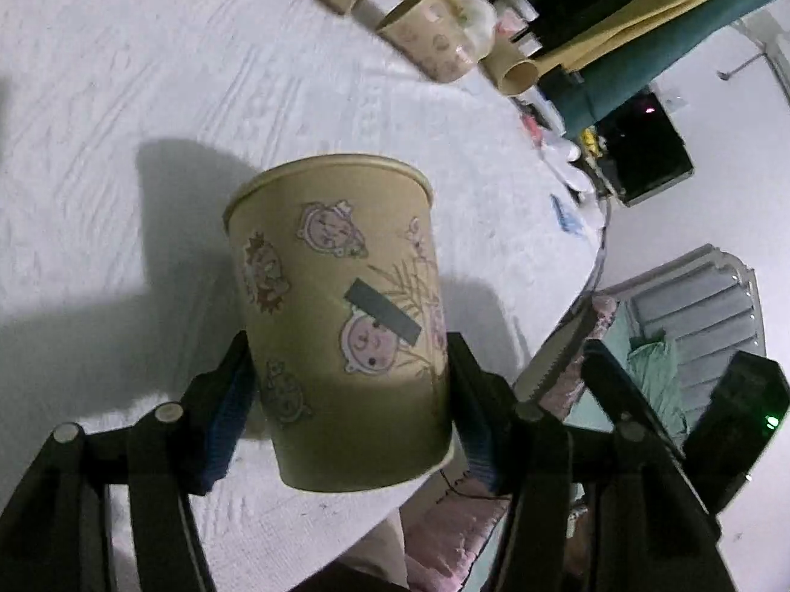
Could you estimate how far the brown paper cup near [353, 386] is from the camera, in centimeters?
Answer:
8.3 cm
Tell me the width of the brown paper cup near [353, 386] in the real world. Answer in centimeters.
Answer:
5.5 cm
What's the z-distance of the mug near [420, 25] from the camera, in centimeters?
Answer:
28.3 cm
